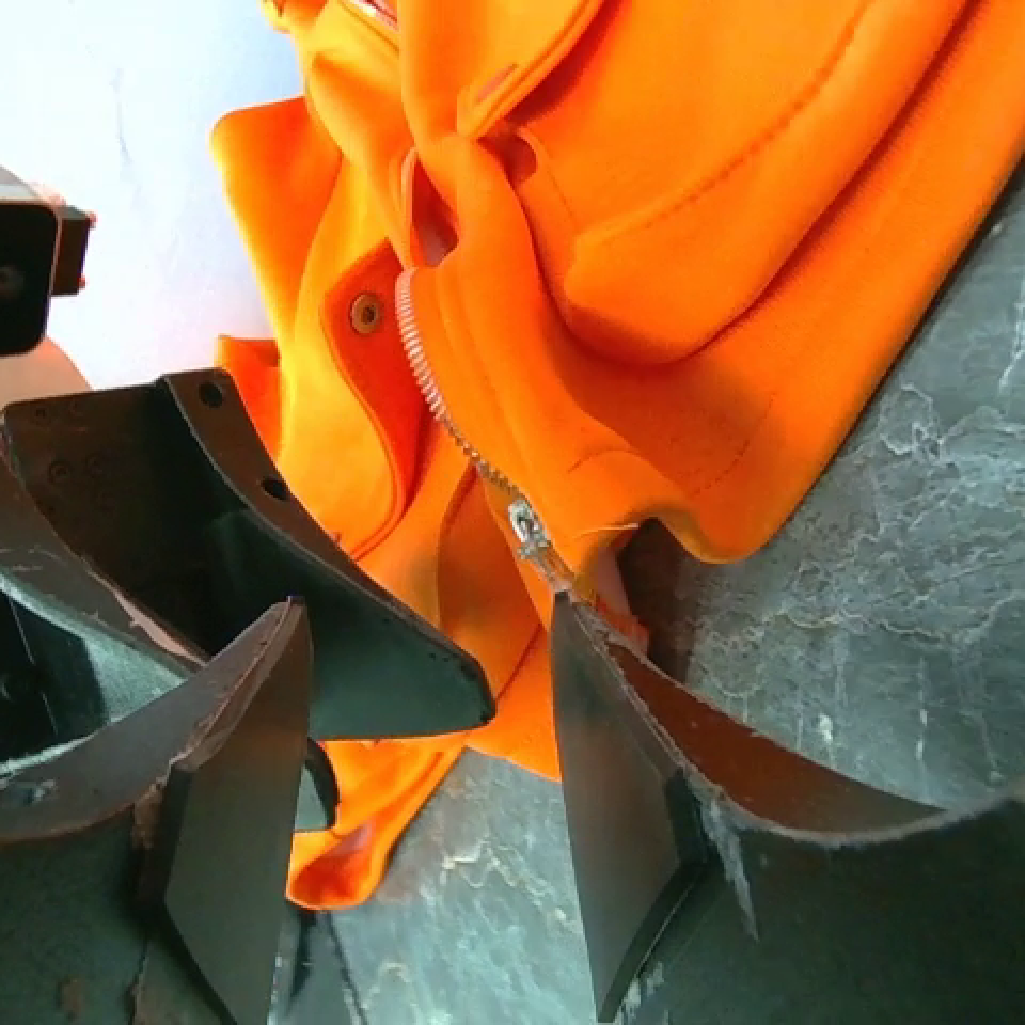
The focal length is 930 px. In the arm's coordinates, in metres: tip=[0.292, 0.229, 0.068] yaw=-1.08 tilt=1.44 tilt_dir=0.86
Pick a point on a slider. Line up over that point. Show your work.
Slider: at (528, 524)
Spot straight below the gripper: (762, 640)
Offset right in the image ~ -0.012 m
Offset up in the image ~ 0.021 m
Image right, in the arm's axes = (cos(yaw), sin(yaw)) = (cos(-1.08), sin(-1.08)) = (0.471, -0.882)
Image up, in the arm's axes = (-sin(yaw), cos(yaw)) = (0.882, 0.471)
Move = offset right * image right + offset up * image up = -0.012 * (0.471, -0.882) + 0.021 * (0.882, 0.471) = (0.013, 0.020) m
Target = tip + move = (0.292, 0.229) + (0.013, 0.020) = (0.305, 0.249) m
Length of the move = sqrt(0.013**2 + 0.020**2) = 0.024 m
Lined up already (within 0.02 m)? 0.024 >= 0.02, so no
